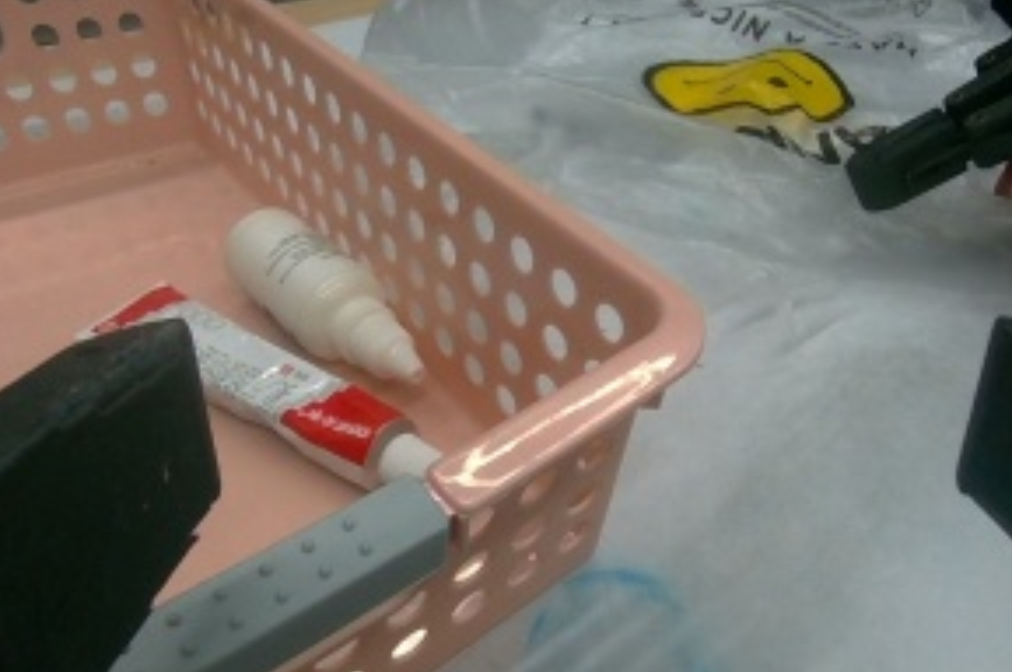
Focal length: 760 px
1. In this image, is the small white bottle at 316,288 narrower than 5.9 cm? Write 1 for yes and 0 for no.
1
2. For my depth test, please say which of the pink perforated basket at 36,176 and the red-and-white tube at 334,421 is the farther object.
the pink perforated basket
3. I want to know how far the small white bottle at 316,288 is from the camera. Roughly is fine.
0.23 m
